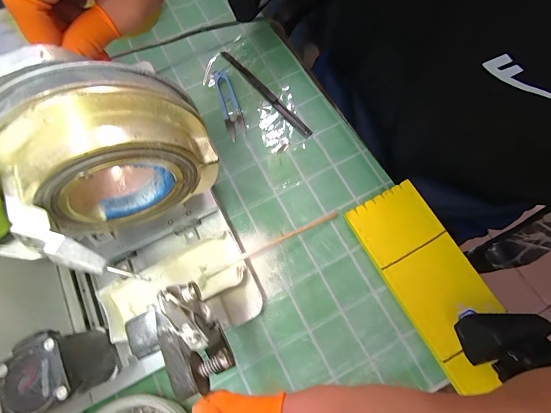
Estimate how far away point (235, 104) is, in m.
0.357
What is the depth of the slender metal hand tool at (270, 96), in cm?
36.5
